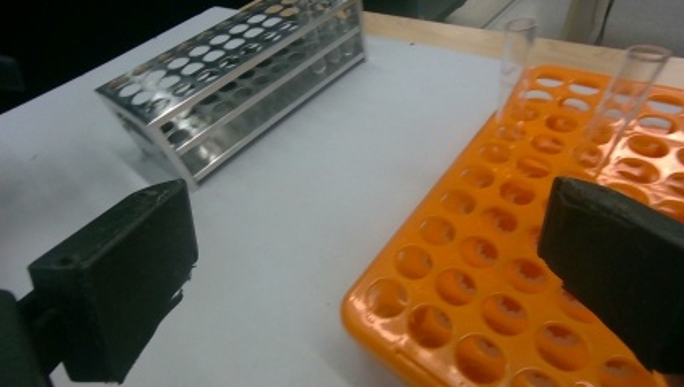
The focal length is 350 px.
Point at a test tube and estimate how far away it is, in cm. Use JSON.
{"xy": [644, 60], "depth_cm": 14.1}
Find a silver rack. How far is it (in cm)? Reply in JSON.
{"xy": [196, 102], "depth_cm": 26.9}
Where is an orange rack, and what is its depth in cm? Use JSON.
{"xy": [458, 308], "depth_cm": 15.2}
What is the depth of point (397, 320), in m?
0.153
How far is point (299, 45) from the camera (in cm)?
33.3
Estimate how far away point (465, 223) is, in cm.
18.1
